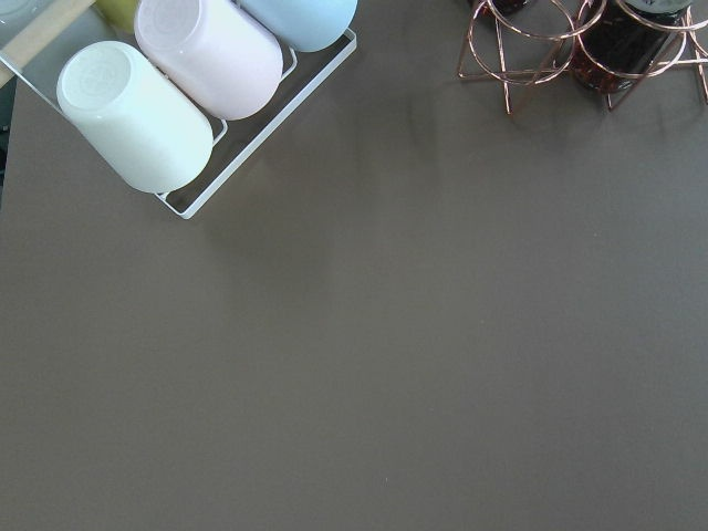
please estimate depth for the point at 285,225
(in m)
Maybe 0.452 m.
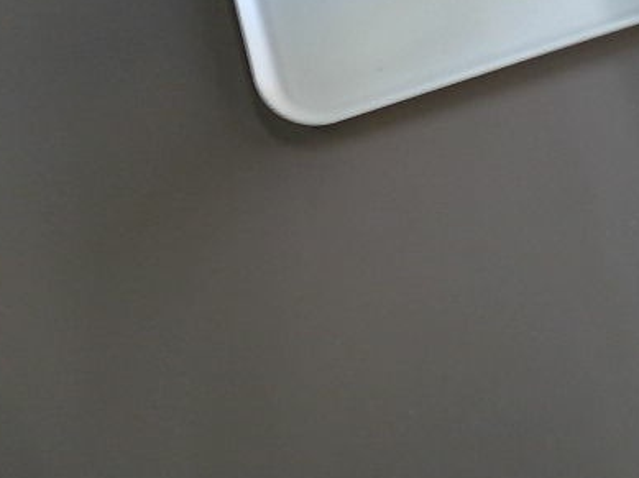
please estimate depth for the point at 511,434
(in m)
Maybe 0.357 m.
